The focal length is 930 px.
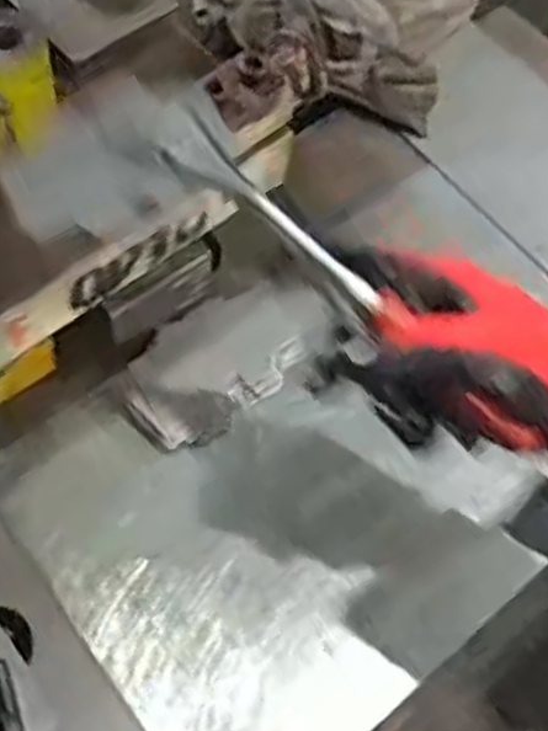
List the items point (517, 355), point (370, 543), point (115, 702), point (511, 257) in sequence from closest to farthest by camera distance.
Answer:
point (517, 355), point (115, 702), point (370, 543), point (511, 257)

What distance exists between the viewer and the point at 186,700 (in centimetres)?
53.5

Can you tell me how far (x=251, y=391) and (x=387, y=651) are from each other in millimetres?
172

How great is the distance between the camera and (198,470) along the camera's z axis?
582mm

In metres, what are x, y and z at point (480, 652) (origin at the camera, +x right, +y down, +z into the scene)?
(0.266, 0.370, 1.260)

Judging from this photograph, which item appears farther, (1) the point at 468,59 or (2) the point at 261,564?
(1) the point at 468,59

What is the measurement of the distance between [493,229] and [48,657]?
424 mm

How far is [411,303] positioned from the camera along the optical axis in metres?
0.412

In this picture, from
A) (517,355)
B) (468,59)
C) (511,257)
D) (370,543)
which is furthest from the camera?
(468,59)

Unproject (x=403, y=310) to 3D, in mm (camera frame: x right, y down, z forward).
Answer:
(56, -24, 410)

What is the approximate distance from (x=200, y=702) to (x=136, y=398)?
17.8cm

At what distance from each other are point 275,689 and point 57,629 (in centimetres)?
12.9

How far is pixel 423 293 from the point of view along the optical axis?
1.348 feet

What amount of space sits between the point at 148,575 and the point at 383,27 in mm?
435

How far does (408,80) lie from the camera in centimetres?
72.5

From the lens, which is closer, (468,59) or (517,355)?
(517,355)

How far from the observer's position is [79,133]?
1.396 ft

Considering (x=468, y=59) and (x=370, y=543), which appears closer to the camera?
(x=370, y=543)

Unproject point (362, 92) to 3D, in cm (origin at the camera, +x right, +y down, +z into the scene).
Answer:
(6.9, -21.2, 71.3)

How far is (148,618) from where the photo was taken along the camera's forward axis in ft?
1.812

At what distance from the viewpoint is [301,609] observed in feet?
1.858

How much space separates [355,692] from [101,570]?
16.1 centimetres

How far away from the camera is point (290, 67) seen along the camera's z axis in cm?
54.0
